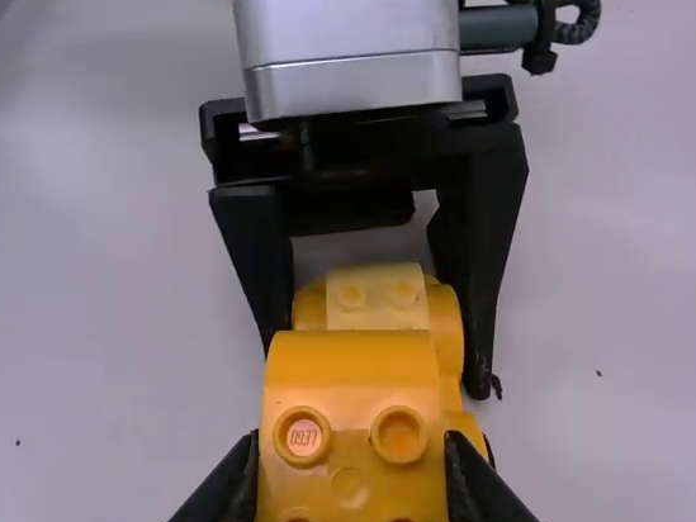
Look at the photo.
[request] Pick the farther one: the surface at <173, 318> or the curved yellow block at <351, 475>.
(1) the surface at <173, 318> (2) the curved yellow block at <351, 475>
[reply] (1) the surface at <173, 318>
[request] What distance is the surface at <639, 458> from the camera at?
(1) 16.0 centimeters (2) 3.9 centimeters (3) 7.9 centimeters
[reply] (1) 16.0 centimeters
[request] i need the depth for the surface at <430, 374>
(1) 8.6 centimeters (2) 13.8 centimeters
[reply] (1) 8.6 centimeters
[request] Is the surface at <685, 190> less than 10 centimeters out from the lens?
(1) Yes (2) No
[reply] (2) No
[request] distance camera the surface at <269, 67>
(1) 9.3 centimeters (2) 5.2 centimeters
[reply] (1) 9.3 centimeters
